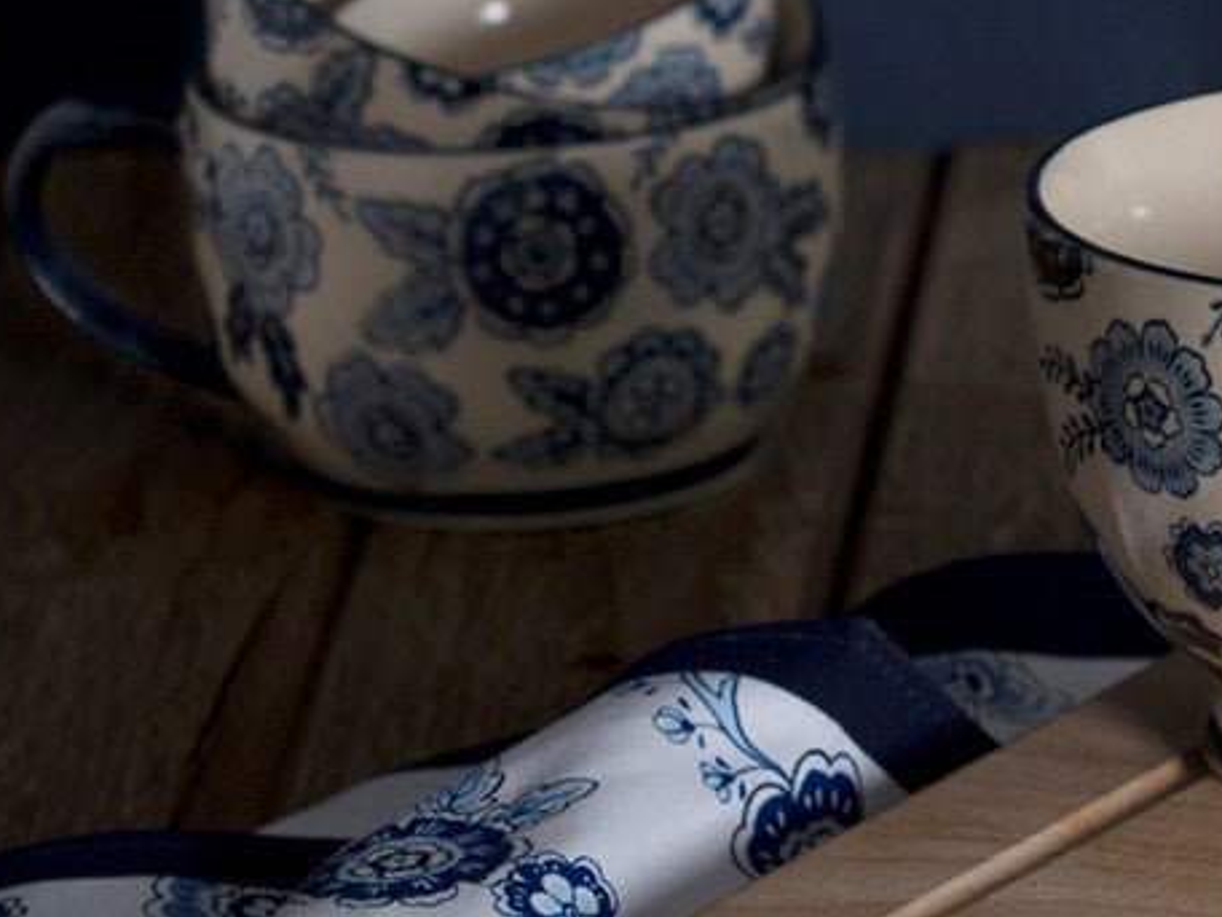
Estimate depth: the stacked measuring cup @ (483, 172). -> Looks like 1.31 metres.
